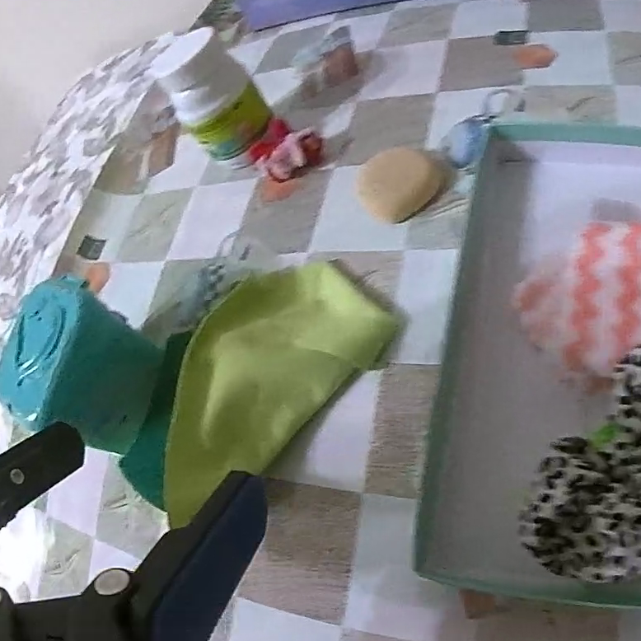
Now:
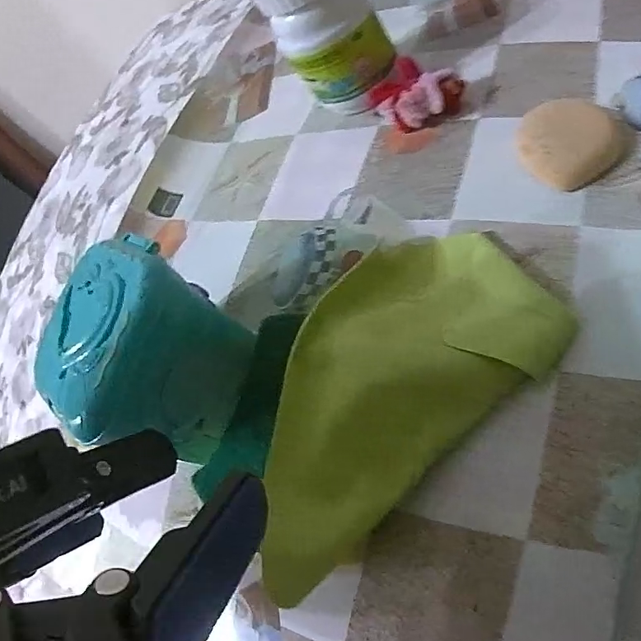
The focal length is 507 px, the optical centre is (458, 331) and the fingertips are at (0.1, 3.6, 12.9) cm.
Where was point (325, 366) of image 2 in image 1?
[209, 369]
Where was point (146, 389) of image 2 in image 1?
[82, 393]
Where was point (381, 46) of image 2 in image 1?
[259, 111]
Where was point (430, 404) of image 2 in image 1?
[288, 394]
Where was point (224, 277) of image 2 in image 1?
[140, 307]
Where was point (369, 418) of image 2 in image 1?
[241, 407]
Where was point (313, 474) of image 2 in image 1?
[200, 453]
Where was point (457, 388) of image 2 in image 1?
[308, 380]
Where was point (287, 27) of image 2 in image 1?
[182, 101]
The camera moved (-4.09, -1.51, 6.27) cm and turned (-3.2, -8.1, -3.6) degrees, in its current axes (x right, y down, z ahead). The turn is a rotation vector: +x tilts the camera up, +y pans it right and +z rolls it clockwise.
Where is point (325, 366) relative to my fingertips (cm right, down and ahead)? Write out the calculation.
In image 1: (209, 369)
Lens distortion: large, but it mostly cancels out here
Without the rotation = (209, 369) rotated by (3.2, 8.1, 3.6) degrees = (292, 327)
Disparity in y = 327 − 366 = -39 px
Pixels from centre = 327 − 331 = -4 px
Depth = (focal length × move down − pixels from centre × move ahead) ÷ disparity = (507 × (-1.51) − (-4) × 6.27) ÷ (-39) = (-765.57 − (-25.08)) ÷ (-39) = -740.49 ÷ (-39) = 19.0 cm
Right of the camera = (x − centre x) × depth ÷ focal length = (325 − 458) × 19.0 ÷ 507 = -5.0 cm
Down from the camera = (y − centre y) × depth ÷ focal length = (366 − 331) × 19.0 ÷ 507 = 1.3 cm
From the fingertips = (right, down, depth) − fingertips = (-5.0, 1.3, 19.0) − (0.1, 3.6, 12.9) = (-5.1, -2.3, 6.1) cm
Is that point where the fingertips would close? no
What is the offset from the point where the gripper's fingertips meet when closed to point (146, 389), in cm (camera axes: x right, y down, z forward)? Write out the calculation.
In image 1: (82, 393)
Lens distortion: large, but it mostly cancels out here
Without the rotation = (82, 393) rotated by (3.2, 8.1, 3.6) degrees = (182, 341)
Disparity in y = 341 − 389 = -48 px
Pixels from centre = 341 − 331 = 10 px
Depth = (focal length × move down − pixels from centre × move ahead) ÷ disparity = (507 × (-1.51) − 10 × 6.27) ÷ (-48) = (-765.57 − 62.7) ÷ (-48) = -828.27 ÷ (-48) = 17.3 cm
Right of the camera ≈ -12.4 cm
Down from the camera ≈ 2.3 cm
From the fingertips = (right, down, depth) − fingertips = (-12.4, 2.3, 17.3) − (0.1, 3.6, 12.9) = (-12.5, -1.3, 4.4) cm
Is that point where the fingertips would close? no
